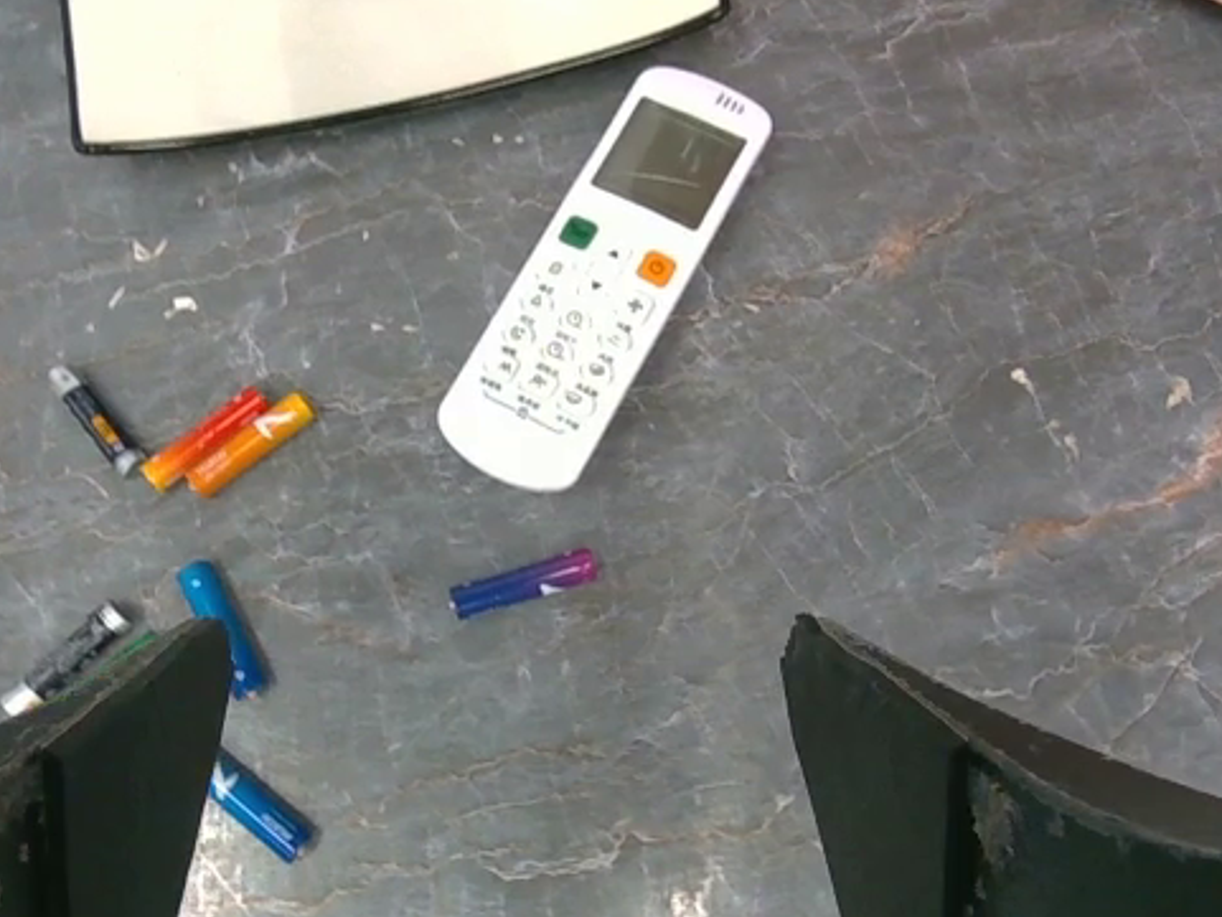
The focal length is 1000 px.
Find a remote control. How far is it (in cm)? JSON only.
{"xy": [603, 278], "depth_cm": 29.4}
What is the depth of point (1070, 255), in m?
0.315
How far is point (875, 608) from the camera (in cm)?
29.2
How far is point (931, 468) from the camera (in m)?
0.301
